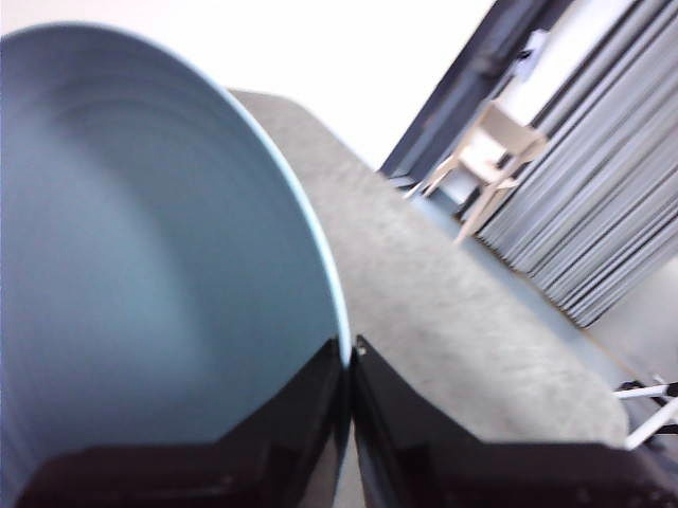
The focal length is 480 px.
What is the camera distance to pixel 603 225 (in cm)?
307.9

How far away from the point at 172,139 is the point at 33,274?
73 mm

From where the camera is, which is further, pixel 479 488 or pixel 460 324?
pixel 460 324

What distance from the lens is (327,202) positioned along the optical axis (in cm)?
69.5

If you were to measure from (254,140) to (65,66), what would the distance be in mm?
66

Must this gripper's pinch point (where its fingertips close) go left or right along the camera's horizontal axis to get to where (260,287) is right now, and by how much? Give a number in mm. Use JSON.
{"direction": "left", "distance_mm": 28}

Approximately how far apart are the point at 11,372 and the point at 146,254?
2.58 inches

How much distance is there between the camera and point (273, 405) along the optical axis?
0.301 feet

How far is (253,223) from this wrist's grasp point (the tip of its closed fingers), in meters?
0.049

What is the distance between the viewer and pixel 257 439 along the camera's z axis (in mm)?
80

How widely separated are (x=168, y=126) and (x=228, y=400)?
0.092 m

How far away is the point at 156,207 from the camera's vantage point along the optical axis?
0.536ft

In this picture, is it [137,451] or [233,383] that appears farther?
[233,383]

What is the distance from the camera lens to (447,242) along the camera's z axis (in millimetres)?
839

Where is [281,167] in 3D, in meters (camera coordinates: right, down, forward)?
(-0.017, -0.023, 0.127)

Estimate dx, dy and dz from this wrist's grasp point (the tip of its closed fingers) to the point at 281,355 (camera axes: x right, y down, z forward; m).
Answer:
(-0.021, 0.005, 0.021)

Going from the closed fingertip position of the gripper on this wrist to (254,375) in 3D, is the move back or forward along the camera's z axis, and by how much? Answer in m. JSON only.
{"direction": "forward", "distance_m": 0.028}

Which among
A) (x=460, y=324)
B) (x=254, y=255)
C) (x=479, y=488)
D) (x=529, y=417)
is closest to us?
(x=479, y=488)

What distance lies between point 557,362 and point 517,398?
0.585 ft

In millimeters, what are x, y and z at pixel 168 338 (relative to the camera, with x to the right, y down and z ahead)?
(-63, 30, 171)

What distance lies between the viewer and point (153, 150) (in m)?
0.155

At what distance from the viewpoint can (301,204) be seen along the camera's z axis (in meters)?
0.126

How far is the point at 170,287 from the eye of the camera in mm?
169

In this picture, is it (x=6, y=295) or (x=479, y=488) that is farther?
(x=6, y=295)

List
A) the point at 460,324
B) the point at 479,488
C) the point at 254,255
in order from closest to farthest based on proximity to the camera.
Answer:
1. the point at 479,488
2. the point at 254,255
3. the point at 460,324

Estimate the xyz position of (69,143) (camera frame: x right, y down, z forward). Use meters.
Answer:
(-0.092, -0.037, 0.160)

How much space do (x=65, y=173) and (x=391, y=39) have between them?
3.534 feet
